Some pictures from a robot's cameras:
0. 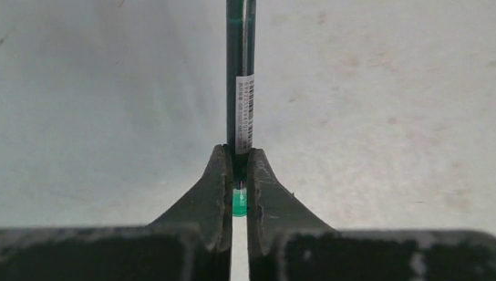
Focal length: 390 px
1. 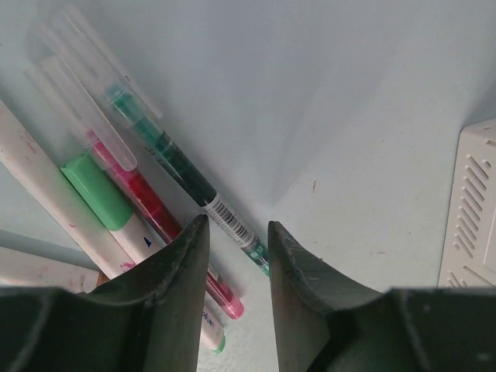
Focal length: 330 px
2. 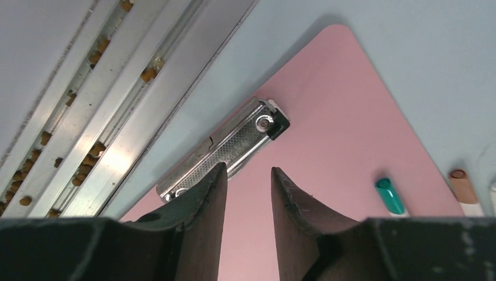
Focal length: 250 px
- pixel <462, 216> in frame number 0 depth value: 21 cm.
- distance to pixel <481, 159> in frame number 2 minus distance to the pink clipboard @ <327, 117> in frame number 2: 3 cm.
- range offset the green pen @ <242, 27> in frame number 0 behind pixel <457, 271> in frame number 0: 9 cm.
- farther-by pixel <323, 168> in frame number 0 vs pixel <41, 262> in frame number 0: 17 cm.
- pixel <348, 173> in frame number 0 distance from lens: 20 cm.
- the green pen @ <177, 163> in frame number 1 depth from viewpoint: 13 cm.
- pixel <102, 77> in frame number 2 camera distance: 18 cm.
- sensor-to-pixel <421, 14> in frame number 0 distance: 19 cm.
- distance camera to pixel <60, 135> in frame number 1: 12 cm.
